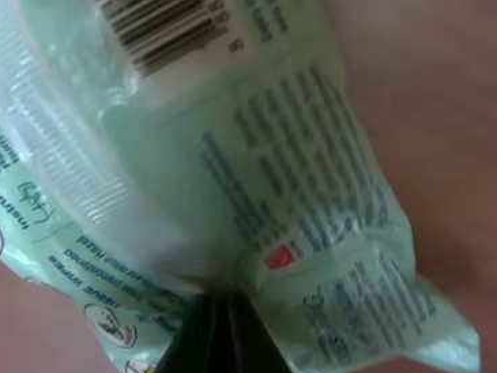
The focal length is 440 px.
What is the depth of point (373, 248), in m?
0.11
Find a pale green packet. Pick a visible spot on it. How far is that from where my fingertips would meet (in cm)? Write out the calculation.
Where the fingertips would meet: pixel (221, 316), depth ≈ 9.5 cm
Pale green packet: pixel (142, 27), depth ≈ 9.4 cm
Ahead = object depth - fingertip depth = 9.4 - 9.5 = -0.1 cm
Right of the fingertips ≈ -1.7 cm
Down from the fingertips ≈ -6.2 cm
Distance = √(ahead² + right² + down²) = √((-0.1)² + (-1.7)² + (-6.2)²) = 6.4 cm
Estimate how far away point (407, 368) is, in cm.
12.0
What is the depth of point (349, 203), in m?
0.10
